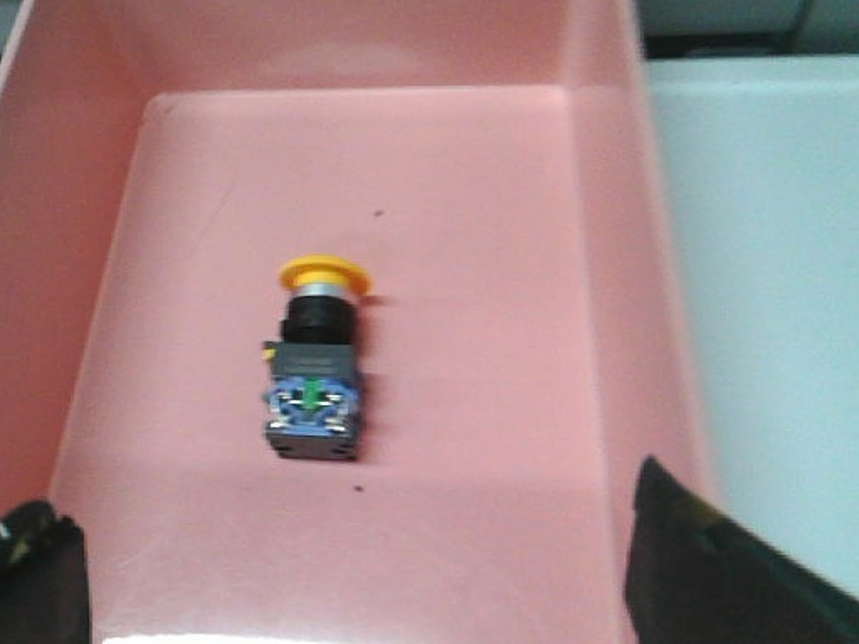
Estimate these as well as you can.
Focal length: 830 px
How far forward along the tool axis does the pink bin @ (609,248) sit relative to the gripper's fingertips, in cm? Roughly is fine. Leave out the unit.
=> 21
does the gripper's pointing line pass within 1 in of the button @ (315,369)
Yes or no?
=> No
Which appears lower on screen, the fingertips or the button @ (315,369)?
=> The fingertips
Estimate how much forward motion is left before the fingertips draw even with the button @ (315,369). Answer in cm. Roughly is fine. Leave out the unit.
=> 20
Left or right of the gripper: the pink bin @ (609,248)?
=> right
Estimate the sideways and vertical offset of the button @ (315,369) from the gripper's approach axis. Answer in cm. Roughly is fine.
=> left: 1, down: 6
